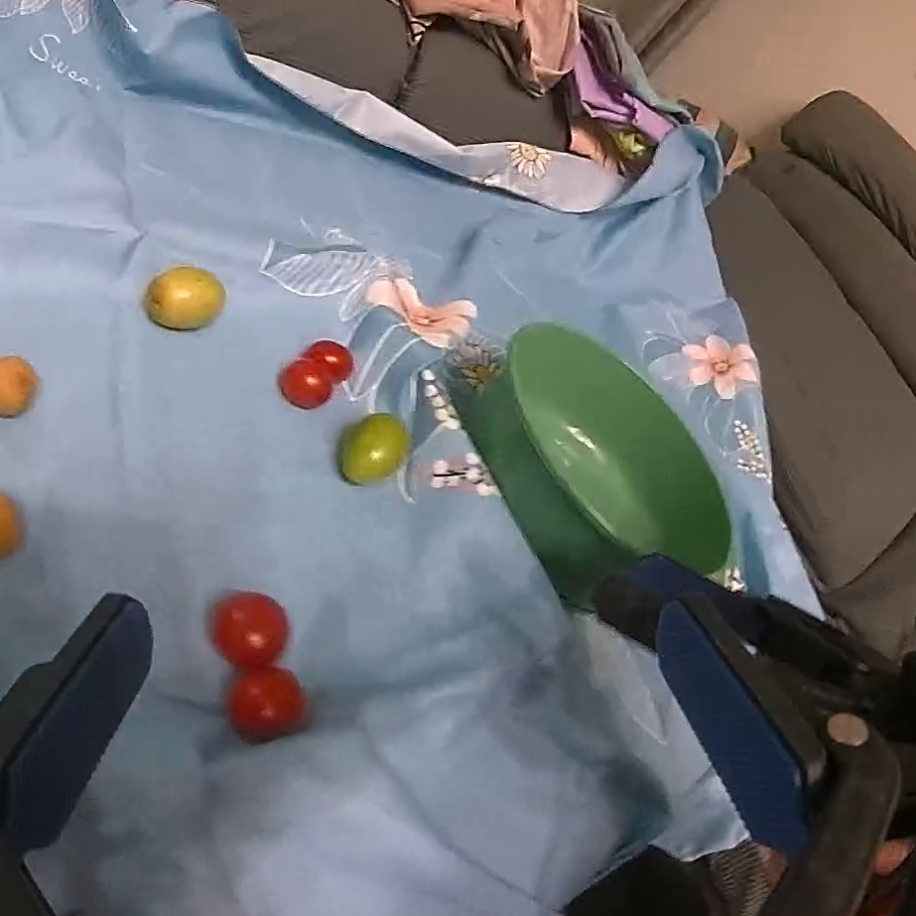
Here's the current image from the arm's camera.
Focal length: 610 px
Given a maximum jaw aperture of 4 inches, is the green fruit @ (373, 447) narrow enough to be grasped between the jaws?
1. No 2. Yes
2. Yes
For a robot that picked up the green fruit @ (373, 447), which way would it carry it to reach the green bowl @ (605, 482), left or right in the frame?
1. left 2. right
2. right
What depth direction, closer to the camera or farther from it, takes the green fruit @ (373, 447) to the green bowl @ (605, 482)?
1. farther 2. closer
1. farther
